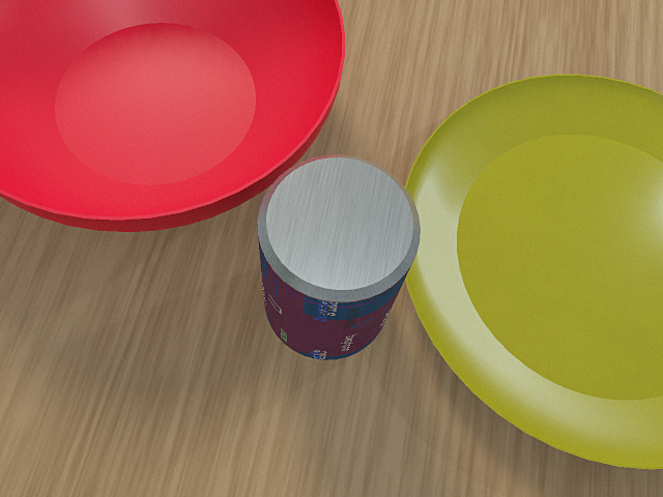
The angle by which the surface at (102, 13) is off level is 27°.
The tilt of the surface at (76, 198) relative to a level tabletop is 33°.
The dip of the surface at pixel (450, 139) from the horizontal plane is 24°.
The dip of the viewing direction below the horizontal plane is 66°.
